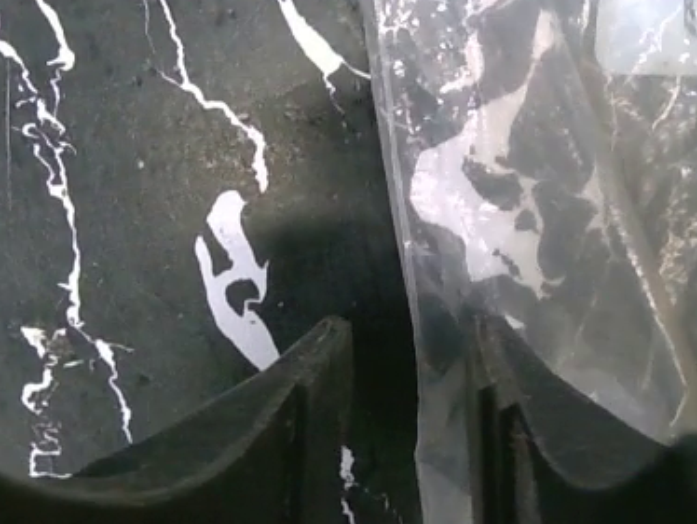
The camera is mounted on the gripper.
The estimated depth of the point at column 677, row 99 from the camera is 5.7 inches.
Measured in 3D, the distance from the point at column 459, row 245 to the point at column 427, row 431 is 1.6 inches.
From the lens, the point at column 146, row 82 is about 5.9 inches away.
